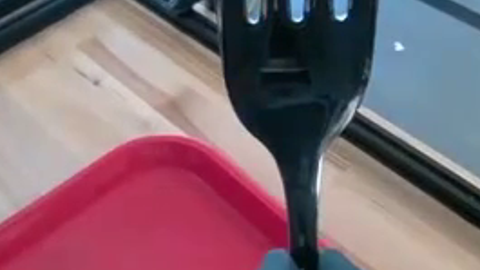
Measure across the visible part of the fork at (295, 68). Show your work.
Physical size: about 2.5 cm
Edges: (223, 68), (368, 68)
Apparent size = 368 - 223 = 145 px
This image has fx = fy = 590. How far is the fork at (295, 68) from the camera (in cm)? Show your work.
Depth = focal length * physical size / apparent size = 590 * 2.5 / 145 = 10.2 cm
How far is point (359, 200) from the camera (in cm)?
50.1
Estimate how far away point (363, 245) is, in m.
0.473
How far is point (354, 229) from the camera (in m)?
0.483
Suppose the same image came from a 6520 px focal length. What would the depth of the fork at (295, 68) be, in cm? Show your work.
Depth = focal length * physical size / apparent size = 6520 * 2.5 / 145 = 112.4 cm
